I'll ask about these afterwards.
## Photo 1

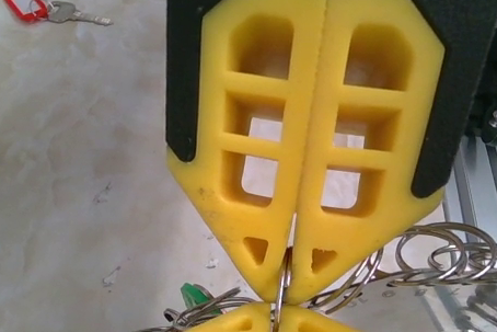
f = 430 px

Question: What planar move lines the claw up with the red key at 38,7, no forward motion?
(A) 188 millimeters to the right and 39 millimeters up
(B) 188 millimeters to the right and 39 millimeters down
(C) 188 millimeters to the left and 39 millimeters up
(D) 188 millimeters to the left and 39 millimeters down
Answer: (C) 188 millimeters to the left and 39 millimeters up

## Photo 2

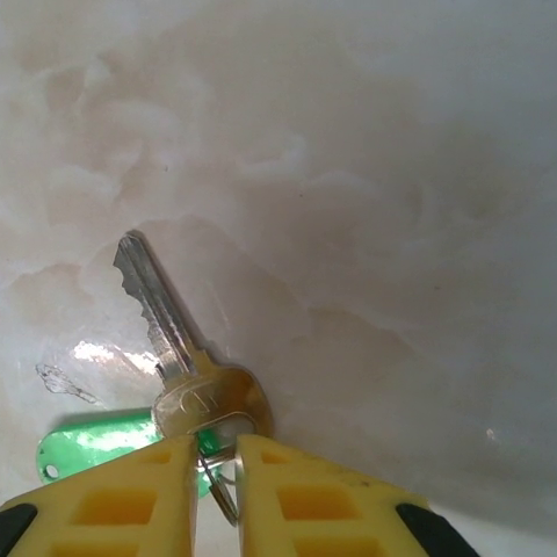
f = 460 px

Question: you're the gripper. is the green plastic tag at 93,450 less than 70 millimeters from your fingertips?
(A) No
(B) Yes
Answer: (B) Yes

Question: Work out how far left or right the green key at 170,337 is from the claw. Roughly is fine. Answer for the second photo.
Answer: 10 millimeters to the left

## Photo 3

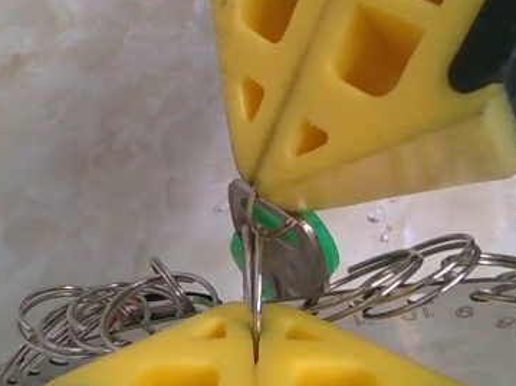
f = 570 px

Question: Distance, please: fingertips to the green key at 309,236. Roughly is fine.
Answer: 19 millimeters

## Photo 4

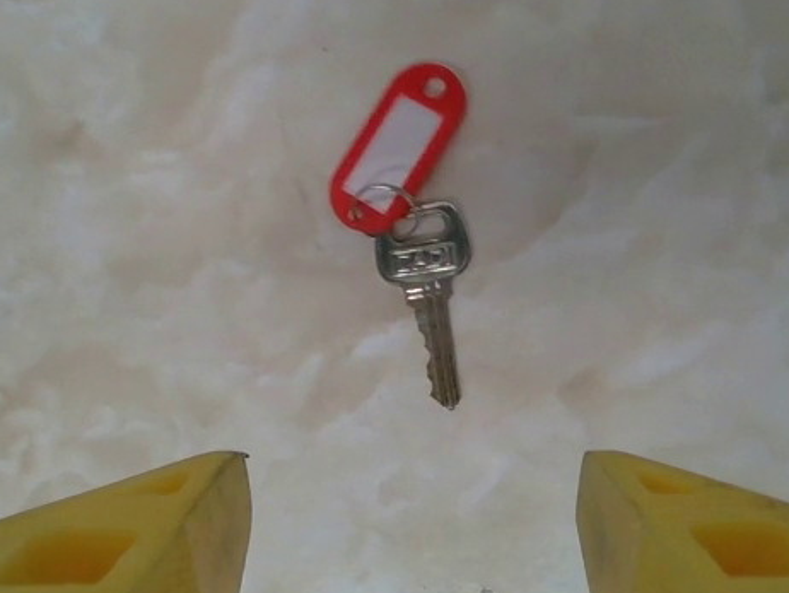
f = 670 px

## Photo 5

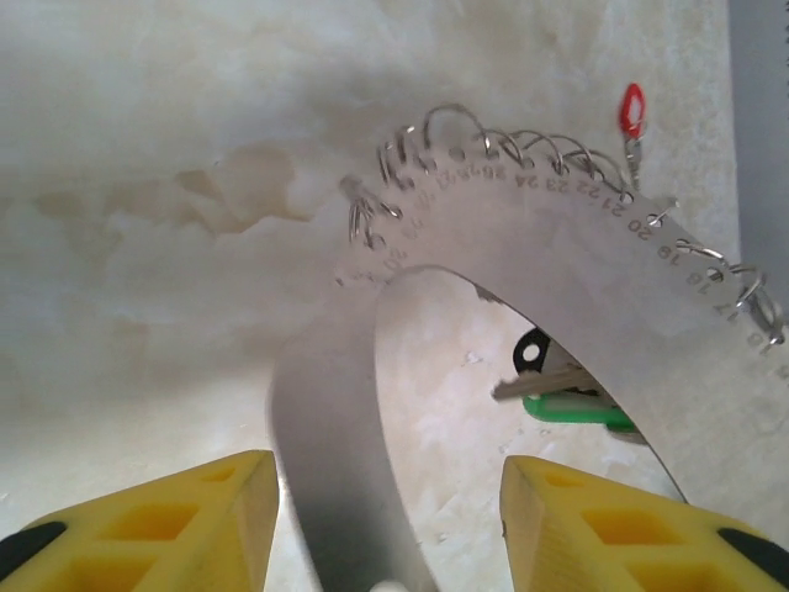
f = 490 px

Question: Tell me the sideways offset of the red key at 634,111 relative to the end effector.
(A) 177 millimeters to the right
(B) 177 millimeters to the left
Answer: (A) 177 millimeters to the right

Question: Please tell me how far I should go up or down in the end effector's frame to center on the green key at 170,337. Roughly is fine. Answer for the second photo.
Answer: 19 millimeters up

